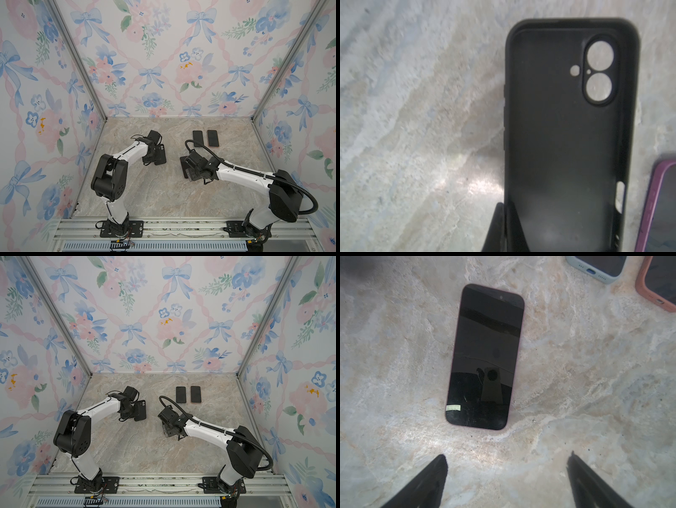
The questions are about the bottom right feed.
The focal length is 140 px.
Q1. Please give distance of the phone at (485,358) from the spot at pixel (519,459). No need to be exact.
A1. Roughly 122 mm.

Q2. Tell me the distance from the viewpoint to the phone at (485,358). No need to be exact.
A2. Approximately 167 mm.

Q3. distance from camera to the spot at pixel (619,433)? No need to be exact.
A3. Roughly 189 mm.

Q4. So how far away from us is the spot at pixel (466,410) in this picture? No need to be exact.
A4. Somewhere near 163 mm.

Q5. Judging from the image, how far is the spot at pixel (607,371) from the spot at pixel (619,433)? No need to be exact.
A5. approx 80 mm

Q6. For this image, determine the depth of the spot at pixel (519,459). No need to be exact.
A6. About 173 mm from the camera.

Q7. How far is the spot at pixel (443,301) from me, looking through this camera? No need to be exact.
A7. Estimated at 160 mm.

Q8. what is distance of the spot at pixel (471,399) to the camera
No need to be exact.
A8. The camera is 164 mm from the spot at pixel (471,399).

